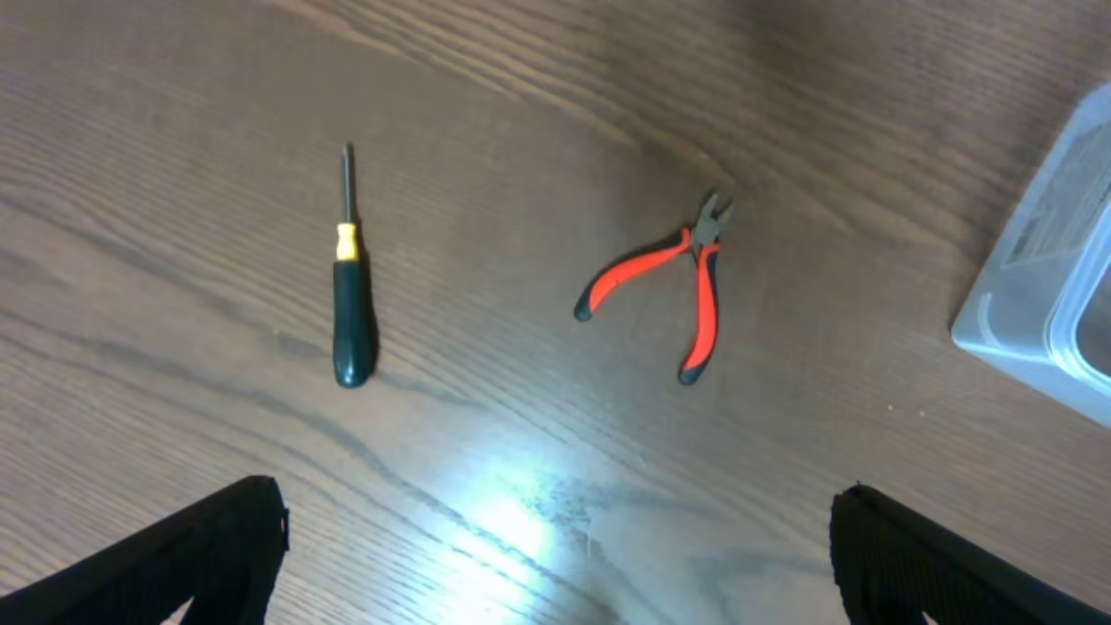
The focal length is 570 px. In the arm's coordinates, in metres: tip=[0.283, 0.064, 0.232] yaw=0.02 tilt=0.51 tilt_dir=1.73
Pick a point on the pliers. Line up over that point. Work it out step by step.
Pliers: at (696, 240)
Going straight down, the gripper lands at: (590, 390)
Offset right in the image ≈ 0.062 m
Offset up in the image ≈ 0.089 m
Image right, in the arm's axes = (cos(yaw), sin(yaw)) = (cos(0.02), sin(0.02)) = (1.000, 0.020)
Image up, in the arm's axes = (-sin(yaw), cos(yaw)) = (-0.020, 1.000)
Move = offset right × image right + offset up × image up = 0.062 × (1.000, 0.020) + 0.089 × (-0.020, 1.000) = (0.060, 0.090) m
Target = tip + move = (0.283, 0.064) + (0.060, 0.090) = (0.343, 0.154) m
Length of the move = √(0.060² + 0.090²) = 0.108 m
Lined up before moving (within 0.02 m)? 0.108 ≥ 0.02, so no
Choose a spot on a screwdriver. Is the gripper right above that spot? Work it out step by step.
Screwdriver: at (353, 353)
Going straight down, the gripper lands at: (590, 390)
Offset right in the image ≈ -0.141 m
Offset up in the image ≈ 0.021 m
Image right, in the arm's axes = (cos(yaw), sin(yaw)) = (cos(0.02), sin(0.02)) = (1.000, 0.020)
Image up, in the arm's axes = (-sin(yaw), cos(yaw)) = (-0.020, 1.000)
Move = offset right × image right + offset up × image up = -0.141 × (1.000, 0.020) + 0.021 × (-0.020, 1.000) = (-0.141, 0.018) m
Target = tip + move = (0.283, 0.064) + (-0.141, 0.018) = (0.142, 0.082) m
Length of the move = √((-0.141)² + 0.018²) = 0.142 m
Lined up (within 0.02 m)? 0.142 ≥ 0.02, so no
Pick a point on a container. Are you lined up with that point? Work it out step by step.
Container: at (1032, 327)
Going straight down, the gripper lands at: (590, 390)
Offset right in the image ≈ 0.197 m
Offset up in the image ≈ 0.037 m
Image right, in the arm's axes = (cos(yaw), sin(yaw)) = (cos(0.02), sin(0.02)) = (1.000, 0.020)
Image up, in the arm's axes = (-sin(yaw), cos(yaw)) = (-0.020, 1.000)
Move = offset right × image right + offset up × image up = 0.197 × (1.000, 0.020) + 0.037 × (-0.020, 1.000) = (0.196, 0.041) m
Target = tip + move = (0.283, 0.064) + (0.196, 0.041) = (0.479, 0.105) m
Length of the move = √(0.196² + 0.041²) = 0.200 m
Lined up (within 0.02 m)? 0.200 ≥ 0.02, so no
